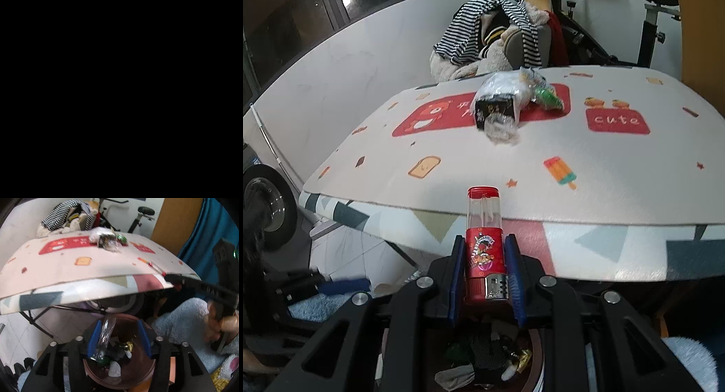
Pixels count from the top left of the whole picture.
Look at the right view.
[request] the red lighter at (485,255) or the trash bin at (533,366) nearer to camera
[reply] I'd say the red lighter.
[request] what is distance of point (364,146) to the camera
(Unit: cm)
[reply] Roughly 44.6 cm.
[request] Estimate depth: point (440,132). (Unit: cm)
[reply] 36.2 cm from the camera.
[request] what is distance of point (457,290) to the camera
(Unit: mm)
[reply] Roughly 88 mm from the viewpoint.
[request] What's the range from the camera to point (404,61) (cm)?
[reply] Somewhere near 98.3 cm.
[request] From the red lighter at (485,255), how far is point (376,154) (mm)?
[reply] Estimated: 369 mm.
